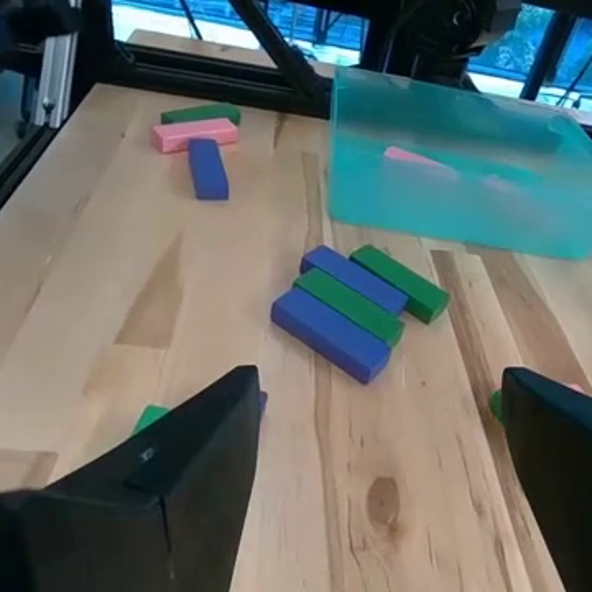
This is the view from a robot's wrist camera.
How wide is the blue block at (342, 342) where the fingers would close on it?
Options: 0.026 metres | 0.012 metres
0.026 metres
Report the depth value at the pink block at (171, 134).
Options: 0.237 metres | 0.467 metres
0.467 metres
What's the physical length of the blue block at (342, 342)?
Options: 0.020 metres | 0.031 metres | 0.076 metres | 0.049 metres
0.076 metres
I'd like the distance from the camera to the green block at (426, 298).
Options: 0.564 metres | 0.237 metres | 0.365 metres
0.365 metres
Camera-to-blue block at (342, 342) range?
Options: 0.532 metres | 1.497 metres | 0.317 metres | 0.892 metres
0.317 metres
